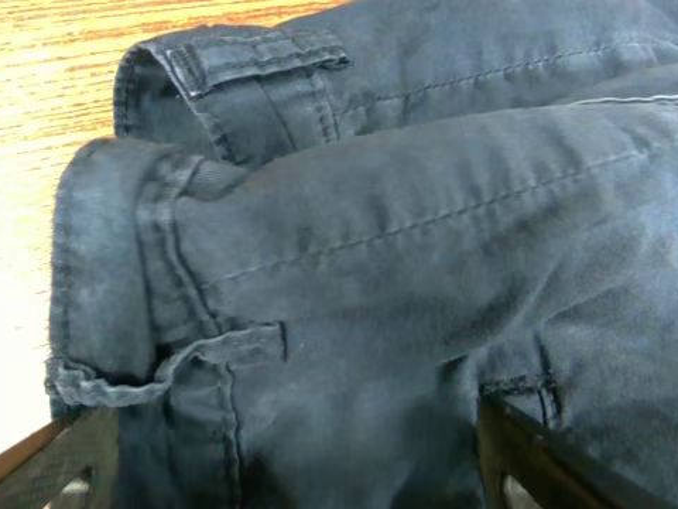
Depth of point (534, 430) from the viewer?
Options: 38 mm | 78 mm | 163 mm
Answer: 78 mm
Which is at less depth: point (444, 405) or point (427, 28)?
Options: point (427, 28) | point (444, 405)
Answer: point (444, 405)
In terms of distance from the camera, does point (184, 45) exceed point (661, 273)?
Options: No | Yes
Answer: No
